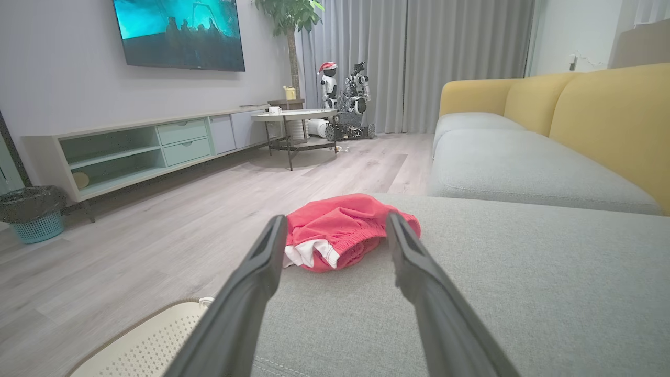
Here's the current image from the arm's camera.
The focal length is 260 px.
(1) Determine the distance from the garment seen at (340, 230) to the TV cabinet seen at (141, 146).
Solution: 192 cm
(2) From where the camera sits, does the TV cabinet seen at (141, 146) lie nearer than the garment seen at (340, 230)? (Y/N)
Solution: N
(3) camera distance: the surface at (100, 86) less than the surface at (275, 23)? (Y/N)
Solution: Y
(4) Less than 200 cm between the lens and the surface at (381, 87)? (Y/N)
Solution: N
